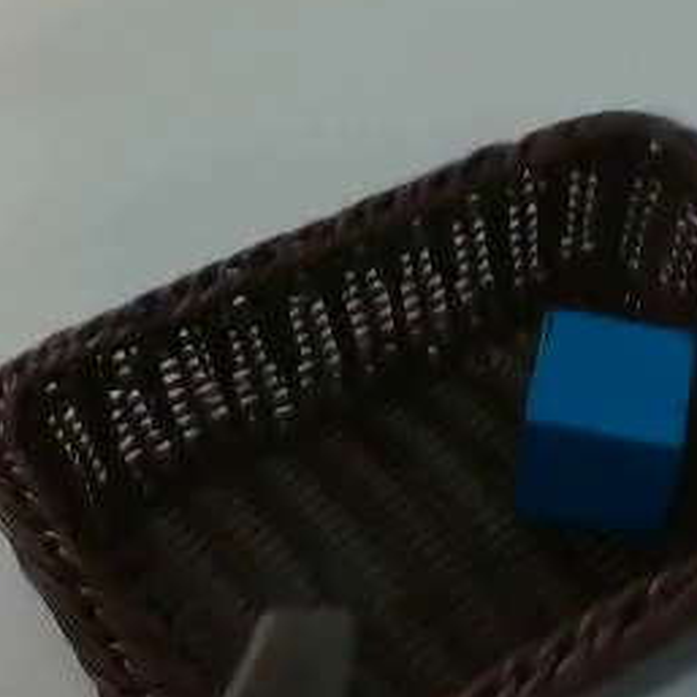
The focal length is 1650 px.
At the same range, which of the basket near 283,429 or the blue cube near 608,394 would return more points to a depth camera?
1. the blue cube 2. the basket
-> 2.
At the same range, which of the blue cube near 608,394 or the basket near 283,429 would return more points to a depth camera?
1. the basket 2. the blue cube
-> 1.
